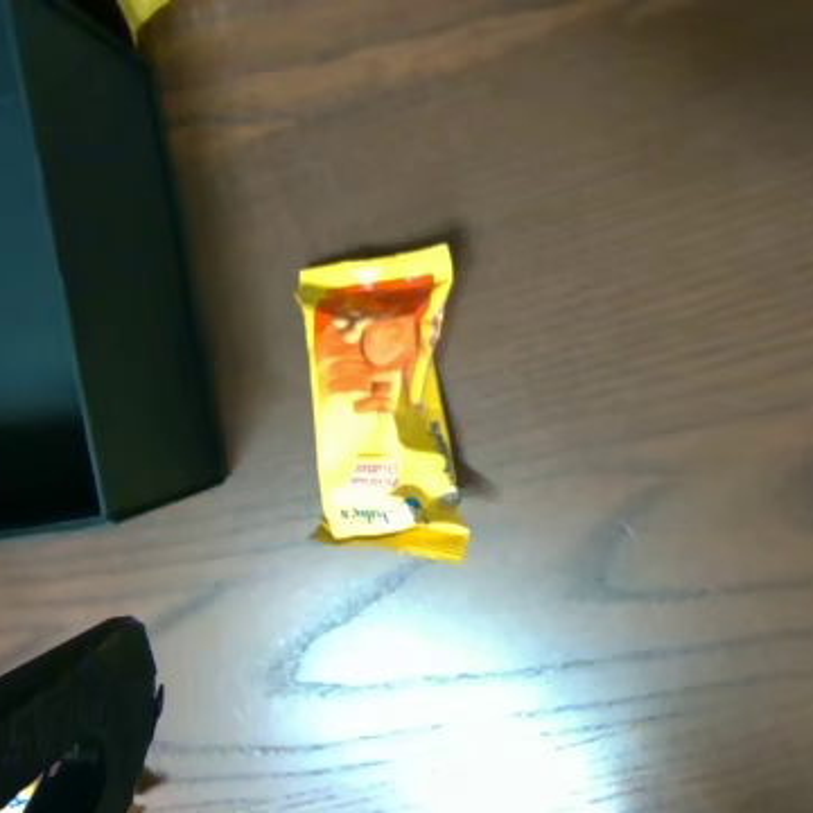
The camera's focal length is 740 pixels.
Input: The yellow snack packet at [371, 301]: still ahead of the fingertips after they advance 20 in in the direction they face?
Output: nope
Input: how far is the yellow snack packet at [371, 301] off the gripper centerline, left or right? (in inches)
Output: left by 1.9 in
